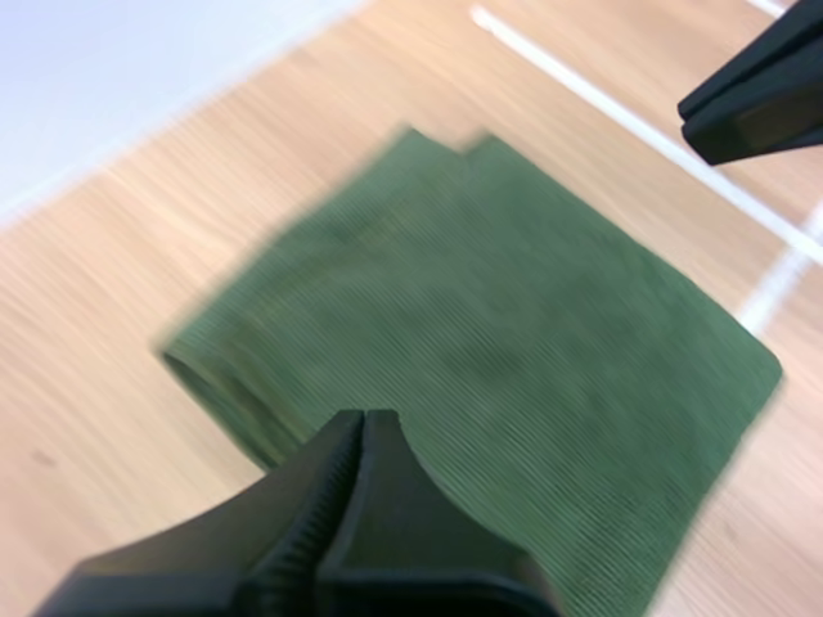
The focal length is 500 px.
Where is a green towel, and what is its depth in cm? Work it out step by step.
Position in the image: (572, 388)
Endpoints: (287, 232), (686, 529)
Size in the image = sqrt((686 - 287)^2 + (529 - 232)^2) = 497 px
Physical size ≈ 21.5 cm
Depth = focal length * physical size / size in the image = 500 * 21.5 / 497 = 21.6 cm
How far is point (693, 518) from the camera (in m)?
0.200
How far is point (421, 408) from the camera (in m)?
0.209
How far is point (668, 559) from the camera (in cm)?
19.3
